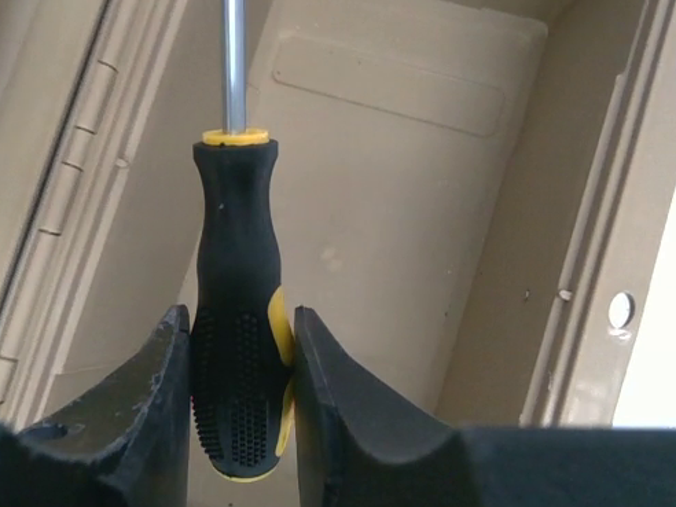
Estimate the distance from the camera to the screwdriver @ (232, 228).
5.0 inches.

the spot at pixel (193, 238) further from lens than the spot at pixel (180, 36)
Reply YES or NO.
YES.

Is the open bin @ (385, 216) less than 10 inches from the camera? Reply YES or NO.
NO.

The spot at pixel (276, 371) and the spot at pixel (528, 326): how much farther off is the second one?
6.1 inches.

Guess how far the spot at pixel (395, 248) is from the lens.
16.7 inches.

Can you tell me which is farther away, the spot at pixel (127, 187) or the spot at pixel (469, 172)?
The spot at pixel (469, 172).

